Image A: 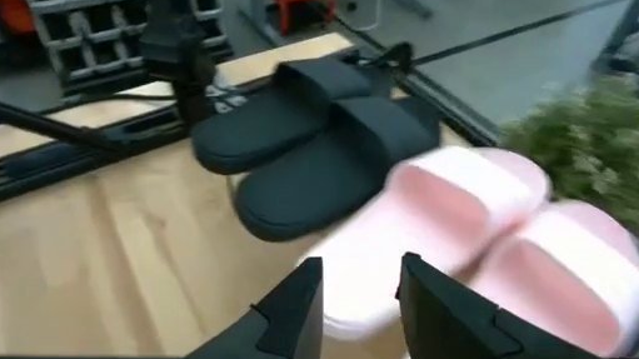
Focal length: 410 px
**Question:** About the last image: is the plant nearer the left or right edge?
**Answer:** right

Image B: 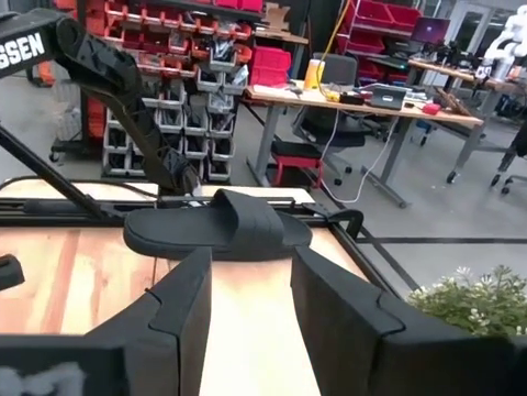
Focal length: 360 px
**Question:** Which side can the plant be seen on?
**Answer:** right

